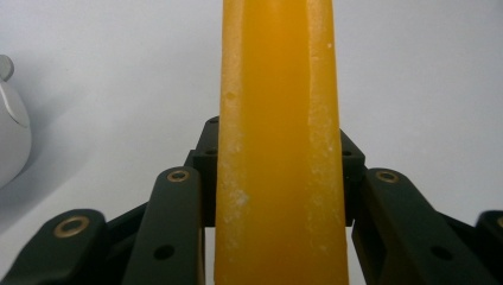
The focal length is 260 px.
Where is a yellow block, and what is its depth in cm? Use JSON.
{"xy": [281, 236], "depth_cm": 6.8}
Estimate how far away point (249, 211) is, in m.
0.070
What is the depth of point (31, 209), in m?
0.180
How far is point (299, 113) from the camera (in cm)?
7.6
